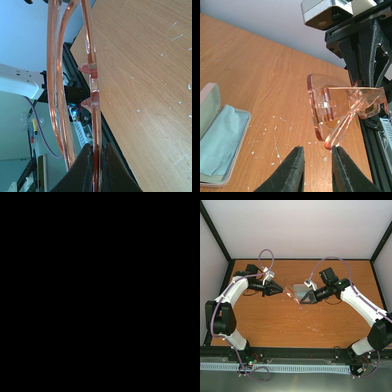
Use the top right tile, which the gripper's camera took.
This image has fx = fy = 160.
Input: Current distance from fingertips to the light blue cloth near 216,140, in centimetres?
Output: 28.7 cm
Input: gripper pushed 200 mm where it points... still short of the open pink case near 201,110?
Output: no
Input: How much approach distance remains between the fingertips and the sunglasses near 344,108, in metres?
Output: 0.031 m
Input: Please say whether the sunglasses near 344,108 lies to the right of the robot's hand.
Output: yes
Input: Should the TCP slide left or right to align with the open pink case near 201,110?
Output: left
